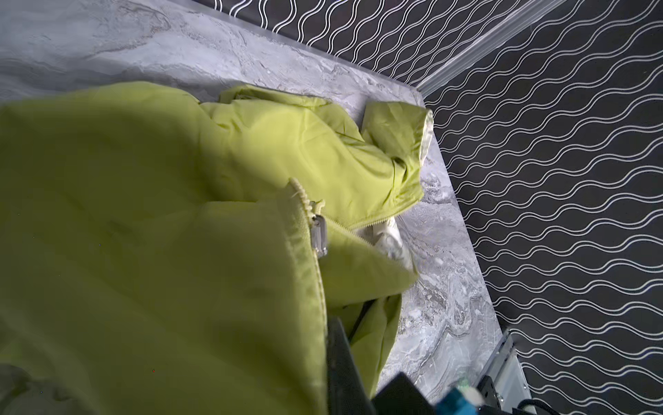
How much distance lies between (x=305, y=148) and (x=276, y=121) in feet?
0.15

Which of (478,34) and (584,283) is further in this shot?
(478,34)

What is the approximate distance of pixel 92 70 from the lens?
9.67 inches

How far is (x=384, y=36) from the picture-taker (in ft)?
1.80

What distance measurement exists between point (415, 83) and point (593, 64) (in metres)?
0.40

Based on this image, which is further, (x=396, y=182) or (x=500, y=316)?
(x=500, y=316)

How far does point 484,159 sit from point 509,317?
1.390 feet

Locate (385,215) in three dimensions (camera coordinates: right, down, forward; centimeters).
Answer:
(9.2, 3.1, 36.9)

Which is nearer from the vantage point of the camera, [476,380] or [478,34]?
[476,380]

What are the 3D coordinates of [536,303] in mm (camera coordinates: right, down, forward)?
(547, 265, 605)

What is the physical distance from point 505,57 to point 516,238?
460 millimetres

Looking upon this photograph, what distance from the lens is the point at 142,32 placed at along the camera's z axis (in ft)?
0.94

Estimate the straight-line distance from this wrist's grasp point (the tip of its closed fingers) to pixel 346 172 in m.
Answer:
0.25

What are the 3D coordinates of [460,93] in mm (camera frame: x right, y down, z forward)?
(417, -296, 725)

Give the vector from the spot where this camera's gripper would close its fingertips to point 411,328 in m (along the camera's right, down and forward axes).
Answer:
(0.158, 0.181, 0.338)

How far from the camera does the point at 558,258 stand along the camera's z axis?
56.7 cm

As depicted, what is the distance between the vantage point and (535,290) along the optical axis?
60.7 cm

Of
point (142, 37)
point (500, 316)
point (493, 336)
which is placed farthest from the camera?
point (500, 316)

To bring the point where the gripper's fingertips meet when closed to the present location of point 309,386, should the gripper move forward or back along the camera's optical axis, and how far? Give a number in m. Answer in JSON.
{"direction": "back", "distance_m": 0.019}

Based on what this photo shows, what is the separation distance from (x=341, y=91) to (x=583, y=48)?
55.8cm

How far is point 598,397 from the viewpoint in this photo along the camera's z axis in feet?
1.73

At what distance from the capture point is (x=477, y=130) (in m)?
0.69

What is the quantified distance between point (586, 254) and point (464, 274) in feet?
0.83

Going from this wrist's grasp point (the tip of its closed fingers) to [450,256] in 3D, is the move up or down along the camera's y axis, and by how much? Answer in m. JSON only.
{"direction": "down", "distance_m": 0.094}

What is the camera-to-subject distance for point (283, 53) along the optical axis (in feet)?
1.40

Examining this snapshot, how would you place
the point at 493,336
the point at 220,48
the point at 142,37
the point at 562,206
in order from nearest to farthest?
the point at 142,37 → the point at 220,48 → the point at 562,206 → the point at 493,336

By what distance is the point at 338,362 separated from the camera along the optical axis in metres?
0.07
